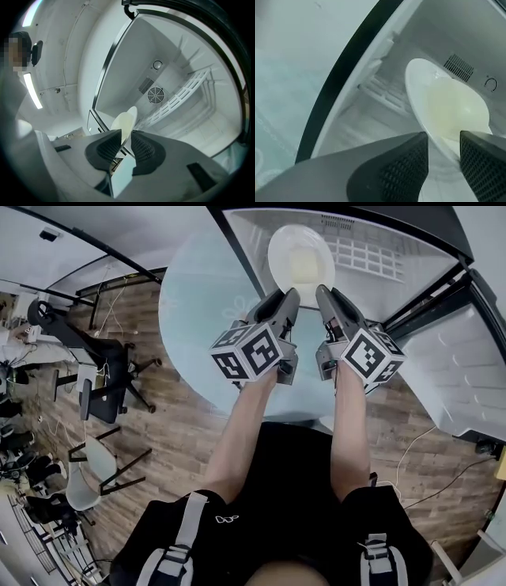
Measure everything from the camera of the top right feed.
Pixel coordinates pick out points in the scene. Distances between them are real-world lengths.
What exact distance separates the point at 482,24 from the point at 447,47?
0.164 meters

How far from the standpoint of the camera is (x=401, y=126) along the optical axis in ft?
1.389

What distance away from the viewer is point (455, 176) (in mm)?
418

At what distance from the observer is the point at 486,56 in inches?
10.10

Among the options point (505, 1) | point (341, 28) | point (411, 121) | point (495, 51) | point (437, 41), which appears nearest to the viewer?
point (505, 1)

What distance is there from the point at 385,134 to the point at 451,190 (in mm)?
266

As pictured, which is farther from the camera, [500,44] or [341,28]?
[341,28]

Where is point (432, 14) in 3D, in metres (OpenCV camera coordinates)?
(0.097, -0.182, 0.245)

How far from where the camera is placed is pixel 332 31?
762 mm

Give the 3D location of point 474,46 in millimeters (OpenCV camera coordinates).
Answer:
(212, -121, 254)

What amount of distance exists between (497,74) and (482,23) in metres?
0.240

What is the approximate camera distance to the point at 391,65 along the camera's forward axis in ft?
1.191

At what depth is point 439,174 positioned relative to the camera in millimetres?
430

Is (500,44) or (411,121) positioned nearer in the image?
(500,44)

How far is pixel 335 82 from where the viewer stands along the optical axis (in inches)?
6.98

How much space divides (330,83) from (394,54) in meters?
0.217

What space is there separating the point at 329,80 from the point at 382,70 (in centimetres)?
21.1

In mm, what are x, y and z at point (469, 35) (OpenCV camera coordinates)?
(176, -132, 224)

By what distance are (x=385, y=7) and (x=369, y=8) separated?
673 millimetres

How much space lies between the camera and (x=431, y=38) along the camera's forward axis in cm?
31.8

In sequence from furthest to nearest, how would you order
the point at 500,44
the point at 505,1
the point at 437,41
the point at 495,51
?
1. the point at 437,41
2. the point at 495,51
3. the point at 500,44
4. the point at 505,1

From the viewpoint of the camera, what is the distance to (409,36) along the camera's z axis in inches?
12.83

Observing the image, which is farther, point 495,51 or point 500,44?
point 495,51
